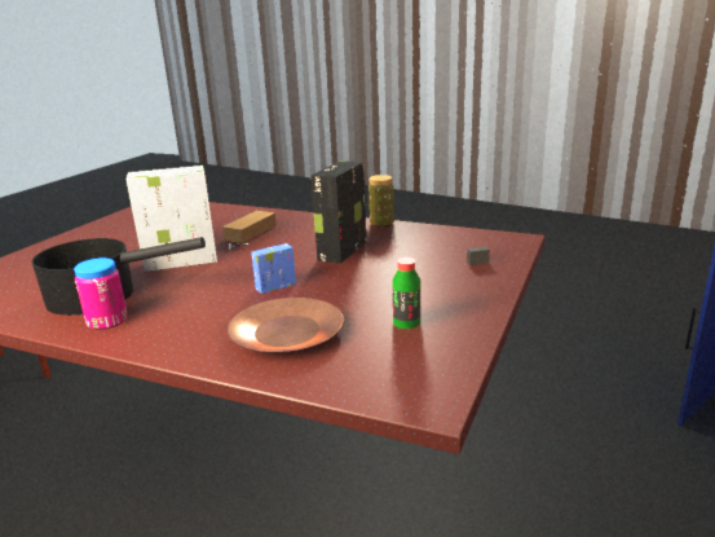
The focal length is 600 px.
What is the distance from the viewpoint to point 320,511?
1.90m

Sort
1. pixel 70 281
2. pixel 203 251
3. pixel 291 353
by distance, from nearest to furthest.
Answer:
pixel 291 353
pixel 70 281
pixel 203 251

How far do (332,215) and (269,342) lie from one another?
0.38 m

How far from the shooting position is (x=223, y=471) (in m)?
2.09

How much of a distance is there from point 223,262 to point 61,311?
0.35 metres

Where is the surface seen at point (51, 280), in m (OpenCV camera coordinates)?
(-0.568, 0.022, 1.130)

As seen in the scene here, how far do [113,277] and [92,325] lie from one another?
0.10m

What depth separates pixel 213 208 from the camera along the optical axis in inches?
69.63

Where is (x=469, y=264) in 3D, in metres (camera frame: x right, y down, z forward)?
(0.245, -0.008, 1.301)

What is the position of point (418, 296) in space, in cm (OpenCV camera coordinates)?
(10.5, 4.9, 103.5)

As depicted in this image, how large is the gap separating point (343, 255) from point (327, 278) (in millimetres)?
99

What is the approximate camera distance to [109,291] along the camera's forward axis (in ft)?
3.53

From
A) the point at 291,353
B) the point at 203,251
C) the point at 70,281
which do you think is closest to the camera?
the point at 291,353

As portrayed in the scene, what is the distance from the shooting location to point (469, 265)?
4.260 feet

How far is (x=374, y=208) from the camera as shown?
1.54 metres

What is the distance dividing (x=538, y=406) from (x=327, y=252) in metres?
1.39

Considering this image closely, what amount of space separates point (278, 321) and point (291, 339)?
0.245 ft

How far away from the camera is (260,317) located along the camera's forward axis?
1.09 m

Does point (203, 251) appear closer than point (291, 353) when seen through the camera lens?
No

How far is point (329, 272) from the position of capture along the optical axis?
1298 mm

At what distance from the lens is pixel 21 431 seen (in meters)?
2.35
